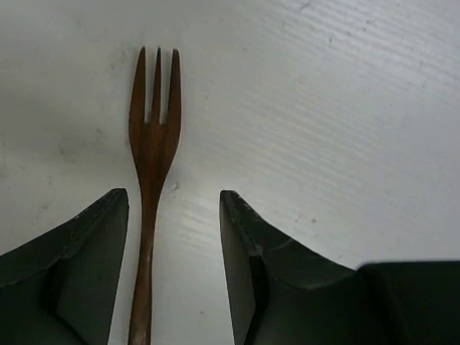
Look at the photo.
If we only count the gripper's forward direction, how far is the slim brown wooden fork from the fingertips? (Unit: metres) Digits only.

0.039

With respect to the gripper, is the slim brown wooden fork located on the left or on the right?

left

